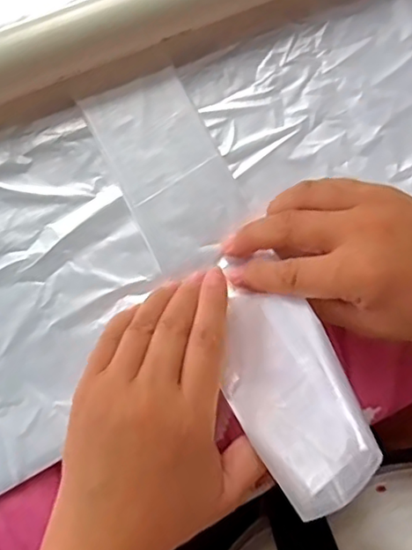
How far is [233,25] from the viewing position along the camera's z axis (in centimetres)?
33.8

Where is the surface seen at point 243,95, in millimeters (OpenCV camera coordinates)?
(23, -109, 340)

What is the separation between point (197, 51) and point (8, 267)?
17.1 centimetres

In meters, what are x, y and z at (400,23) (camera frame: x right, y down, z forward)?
(0.121, -0.157, 0.347)

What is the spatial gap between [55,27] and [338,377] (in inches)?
9.06

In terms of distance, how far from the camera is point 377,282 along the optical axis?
28.0 centimetres

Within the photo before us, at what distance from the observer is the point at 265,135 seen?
340mm

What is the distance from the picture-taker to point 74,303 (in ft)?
1.079

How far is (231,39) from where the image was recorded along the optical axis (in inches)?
13.33

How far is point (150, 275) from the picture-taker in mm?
332

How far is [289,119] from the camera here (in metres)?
0.341

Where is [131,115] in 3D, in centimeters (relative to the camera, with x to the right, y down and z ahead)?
(-4.4, -9.5, 33.1)

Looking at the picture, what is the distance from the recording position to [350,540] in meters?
0.353

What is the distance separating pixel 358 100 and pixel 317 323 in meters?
0.142

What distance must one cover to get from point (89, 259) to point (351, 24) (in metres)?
0.217

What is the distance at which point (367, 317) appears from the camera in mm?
296

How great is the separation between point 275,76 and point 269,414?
0.627 ft

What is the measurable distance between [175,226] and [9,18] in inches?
6.54
